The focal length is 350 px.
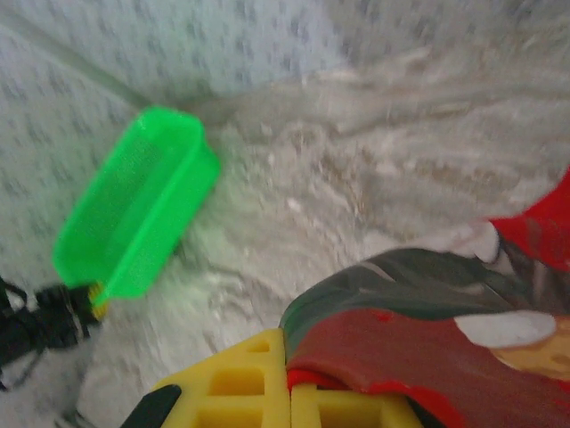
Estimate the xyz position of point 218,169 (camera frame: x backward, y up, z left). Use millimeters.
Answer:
(-665, 85, 129)

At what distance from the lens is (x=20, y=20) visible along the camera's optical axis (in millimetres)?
650

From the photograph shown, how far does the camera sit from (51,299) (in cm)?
50.7

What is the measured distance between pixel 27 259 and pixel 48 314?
10.81 inches

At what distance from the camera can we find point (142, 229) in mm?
561

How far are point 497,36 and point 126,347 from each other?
81.4 centimetres

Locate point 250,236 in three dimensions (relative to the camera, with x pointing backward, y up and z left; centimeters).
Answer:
(-59.4, -3.8, 6.0)

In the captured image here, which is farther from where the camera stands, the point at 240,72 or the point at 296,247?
the point at 240,72

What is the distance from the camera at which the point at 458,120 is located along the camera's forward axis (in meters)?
0.457

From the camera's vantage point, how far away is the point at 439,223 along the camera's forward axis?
429 millimetres

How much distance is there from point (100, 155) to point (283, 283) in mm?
560

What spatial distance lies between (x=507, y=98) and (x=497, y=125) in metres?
0.037

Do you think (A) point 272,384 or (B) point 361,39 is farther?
(B) point 361,39

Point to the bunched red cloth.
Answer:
(401, 358)

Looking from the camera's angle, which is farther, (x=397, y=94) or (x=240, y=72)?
(x=240, y=72)

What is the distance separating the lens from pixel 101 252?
0.733m

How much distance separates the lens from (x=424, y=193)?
1.481 ft

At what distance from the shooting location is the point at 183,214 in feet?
2.044
